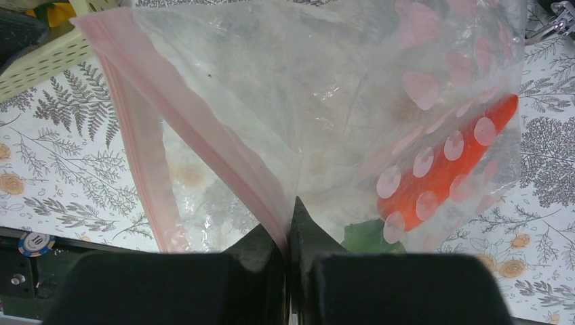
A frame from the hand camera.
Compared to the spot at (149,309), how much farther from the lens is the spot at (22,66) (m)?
The spot at (22,66) is farther by 0.201 m.

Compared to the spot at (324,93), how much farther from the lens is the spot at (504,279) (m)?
The spot at (504,279) is farther by 0.067 m.

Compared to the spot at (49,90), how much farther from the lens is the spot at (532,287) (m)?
The spot at (532,287) is farther by 0.062 m.

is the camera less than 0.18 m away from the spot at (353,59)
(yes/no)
No

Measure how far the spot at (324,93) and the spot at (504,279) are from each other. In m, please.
Looks like 0.326 m.

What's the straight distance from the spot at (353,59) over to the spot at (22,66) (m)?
About 0.281 m, straight-line.

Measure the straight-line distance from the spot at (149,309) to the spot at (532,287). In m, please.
Just about 0.485 m.

